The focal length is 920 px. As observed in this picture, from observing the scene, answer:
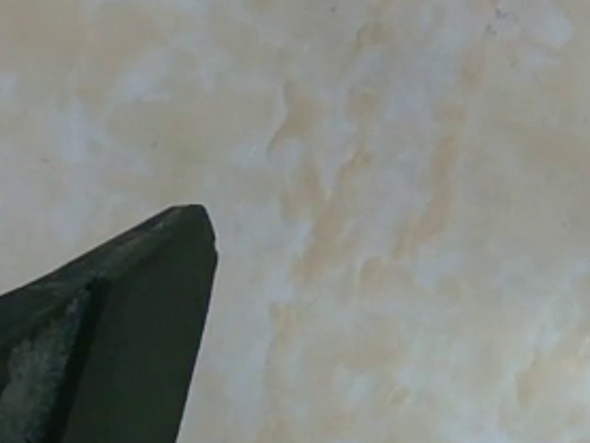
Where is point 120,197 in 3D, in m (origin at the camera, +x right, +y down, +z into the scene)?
(-0.060, -0.010, 0.349)

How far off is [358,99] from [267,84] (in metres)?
0.03

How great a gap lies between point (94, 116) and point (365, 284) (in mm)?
115

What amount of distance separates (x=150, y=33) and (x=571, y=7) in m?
0.15

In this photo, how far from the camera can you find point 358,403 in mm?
342

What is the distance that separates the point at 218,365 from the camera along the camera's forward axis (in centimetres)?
34.7

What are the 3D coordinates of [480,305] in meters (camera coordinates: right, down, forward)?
(0.068, 0.031, 0.335)

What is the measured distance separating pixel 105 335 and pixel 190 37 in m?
0.24

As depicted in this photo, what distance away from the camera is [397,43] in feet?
1.10

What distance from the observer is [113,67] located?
34.7cm

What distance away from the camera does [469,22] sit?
1.085 feet

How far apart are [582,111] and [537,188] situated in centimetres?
3.3

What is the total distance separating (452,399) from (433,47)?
128mm

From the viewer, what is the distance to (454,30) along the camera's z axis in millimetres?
331

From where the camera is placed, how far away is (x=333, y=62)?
337 millimetres

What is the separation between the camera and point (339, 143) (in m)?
0.34

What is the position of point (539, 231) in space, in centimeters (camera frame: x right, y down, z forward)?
(9.0, 0.4, 33.1)

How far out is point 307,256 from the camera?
341 millimetres
